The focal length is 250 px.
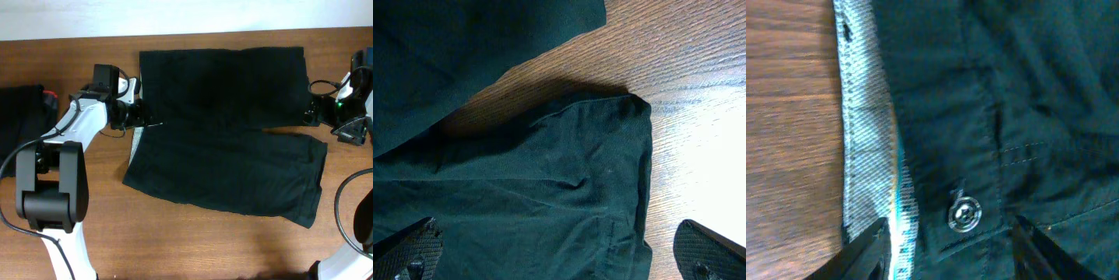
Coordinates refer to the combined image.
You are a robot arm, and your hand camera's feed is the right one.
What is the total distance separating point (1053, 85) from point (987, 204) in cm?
7.4

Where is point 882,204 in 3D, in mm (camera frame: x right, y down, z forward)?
(-19, 25, 99)

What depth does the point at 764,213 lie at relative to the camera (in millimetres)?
94

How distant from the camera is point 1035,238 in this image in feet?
0.234

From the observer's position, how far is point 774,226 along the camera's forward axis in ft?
0.313

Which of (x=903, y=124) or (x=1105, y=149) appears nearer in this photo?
(x=903, y=124)

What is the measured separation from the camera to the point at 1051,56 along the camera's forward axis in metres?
0.128

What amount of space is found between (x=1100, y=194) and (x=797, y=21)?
18.0 cm

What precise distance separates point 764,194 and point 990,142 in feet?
0.300

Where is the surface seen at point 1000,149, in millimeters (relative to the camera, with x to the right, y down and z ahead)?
(33, 5, 120)

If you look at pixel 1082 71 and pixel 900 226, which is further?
pixel 1082 71

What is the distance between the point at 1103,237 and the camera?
15.9 cm

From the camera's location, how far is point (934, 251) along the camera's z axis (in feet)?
0.354

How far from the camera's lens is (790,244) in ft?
0.321

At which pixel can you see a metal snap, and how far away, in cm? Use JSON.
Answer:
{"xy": [964, 214], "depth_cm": 11.0}

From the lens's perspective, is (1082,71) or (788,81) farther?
(1082,71)

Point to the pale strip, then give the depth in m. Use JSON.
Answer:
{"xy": [863, 140], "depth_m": 0.096}

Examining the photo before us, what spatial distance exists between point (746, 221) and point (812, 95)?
49 mm

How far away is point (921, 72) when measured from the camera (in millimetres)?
102
